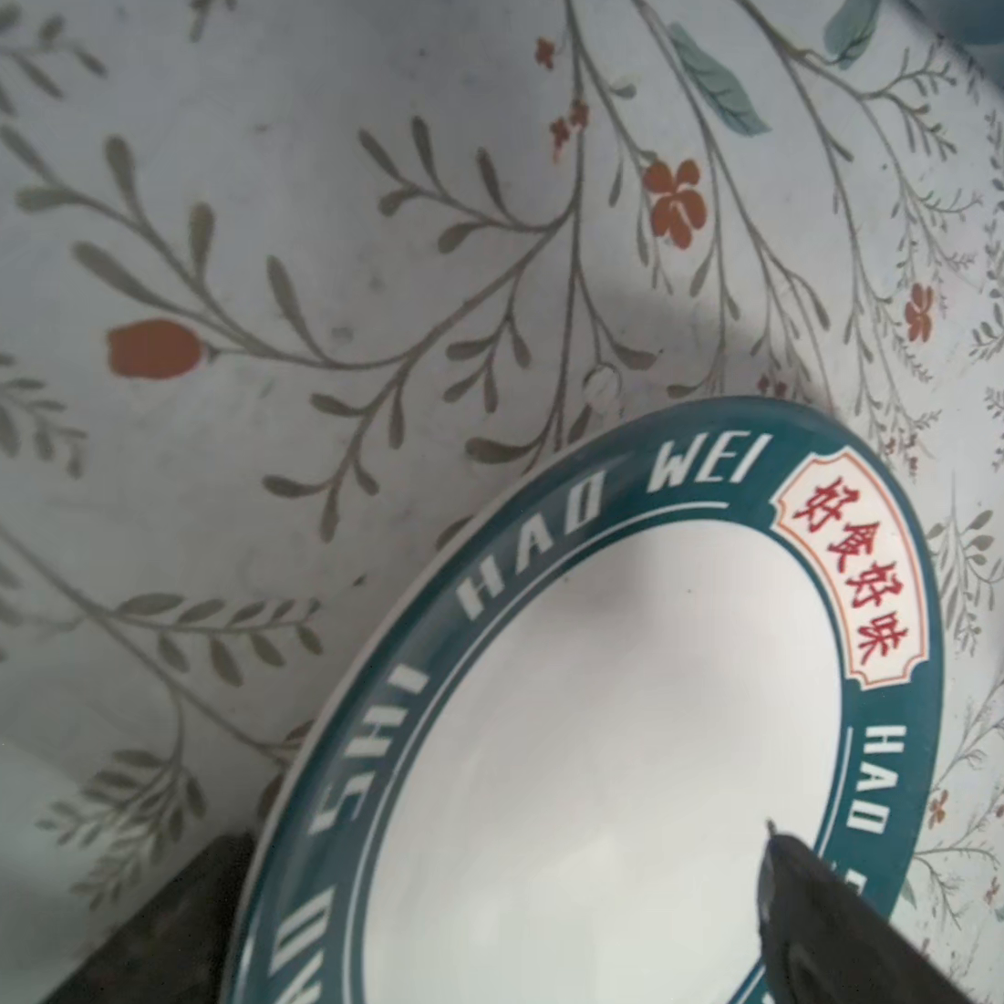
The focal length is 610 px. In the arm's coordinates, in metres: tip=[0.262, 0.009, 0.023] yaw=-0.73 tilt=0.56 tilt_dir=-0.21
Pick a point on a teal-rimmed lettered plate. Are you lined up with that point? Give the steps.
Teal-rimmed lettered plate: pixel (657, 670)
Where the gripper would land: (455, 810)
Offset right in the image ≈ 0.049 m
Offset up in the image ≈ 0.013 m
Image right, in the arm's axes = (cos(yaw), sin(yaw)) = (cos(-0.73), sin(-0.73)) = (0.745, -0.667)
Image up, in the arm's axes = (-sin(yaw), cos(yaw)) = (0.667, 0.745)
Move = offset right × image right + offset up × image up = 0.049 × (0.745, -0.667) + 0.013 × (0.667, 0.745) = (0.045, -0.023) m
Target = tip + move = (0.262, 0.009) + (0.045, -0.023) = (0.307, -0.014) m
Distance to move = √(0.045² + (-0.023)²) = 0.051 m
Lined up (within 0.02 m)? 0.051 ≥ 0.02, so no
